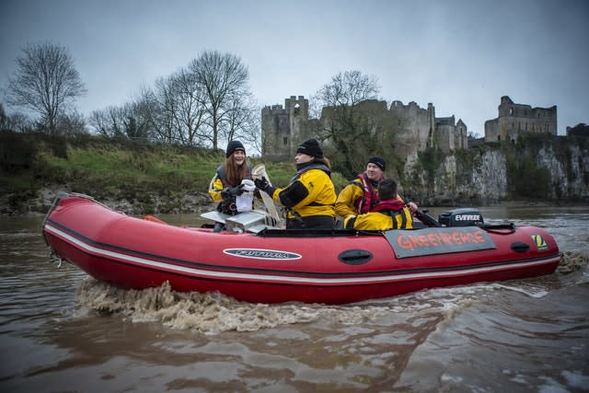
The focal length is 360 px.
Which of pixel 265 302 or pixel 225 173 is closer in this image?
pixel 265 302

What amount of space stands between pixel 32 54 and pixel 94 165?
47.5ft

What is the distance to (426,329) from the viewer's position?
3.00 metres

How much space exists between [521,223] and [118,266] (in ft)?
45.6

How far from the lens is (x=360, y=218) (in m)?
4.58

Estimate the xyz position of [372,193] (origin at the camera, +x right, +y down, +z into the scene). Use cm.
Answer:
(106, -4, 499)

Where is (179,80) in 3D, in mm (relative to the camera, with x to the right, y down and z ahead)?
(-9832, -9871, 31062)

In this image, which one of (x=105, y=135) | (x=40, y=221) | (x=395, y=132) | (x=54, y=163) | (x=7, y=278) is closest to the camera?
(x=7, y=278)

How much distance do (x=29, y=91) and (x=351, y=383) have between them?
31873 millimetres

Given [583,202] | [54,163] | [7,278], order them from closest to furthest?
[7,278] → [54,163] → [583,202]

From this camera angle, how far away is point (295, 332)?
2941mm

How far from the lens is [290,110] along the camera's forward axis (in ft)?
146

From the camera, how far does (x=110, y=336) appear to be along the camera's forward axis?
2812mm

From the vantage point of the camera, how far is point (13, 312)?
10.9 feet

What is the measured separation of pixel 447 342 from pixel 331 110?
1129 inches

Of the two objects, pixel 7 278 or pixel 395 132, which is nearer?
pixel 7 278

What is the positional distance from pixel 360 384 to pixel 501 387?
810 millimetres

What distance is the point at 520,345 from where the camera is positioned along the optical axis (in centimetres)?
273

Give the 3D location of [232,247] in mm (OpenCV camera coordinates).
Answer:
(-605, 493, 3555)

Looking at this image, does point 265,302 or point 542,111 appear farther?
point 542,111

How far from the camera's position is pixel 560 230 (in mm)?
10359

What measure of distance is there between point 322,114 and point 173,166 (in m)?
13.8

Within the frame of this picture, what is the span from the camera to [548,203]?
4444 cm
